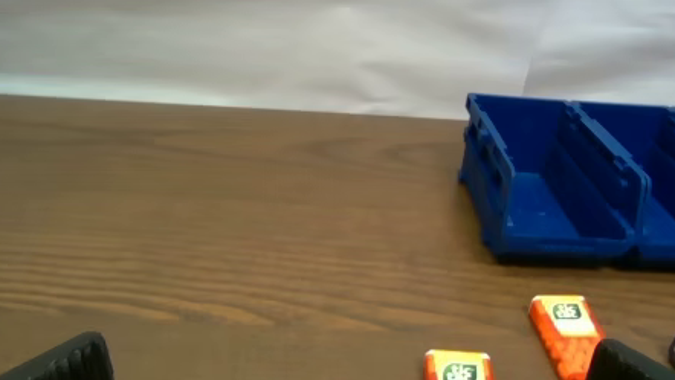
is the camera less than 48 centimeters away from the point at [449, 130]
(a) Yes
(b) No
(b) No

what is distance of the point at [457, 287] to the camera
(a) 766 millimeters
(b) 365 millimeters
(b) 365 millimeters

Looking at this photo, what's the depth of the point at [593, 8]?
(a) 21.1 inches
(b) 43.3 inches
(a) 21.1 inches

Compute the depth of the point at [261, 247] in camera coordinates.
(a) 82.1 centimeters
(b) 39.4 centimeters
(b) 39.4 centimeters

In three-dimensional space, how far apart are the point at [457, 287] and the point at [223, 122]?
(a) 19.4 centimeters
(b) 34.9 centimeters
(b) 34.9 centimeters

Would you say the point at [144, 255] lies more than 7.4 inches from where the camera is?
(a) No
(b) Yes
(b) Yes

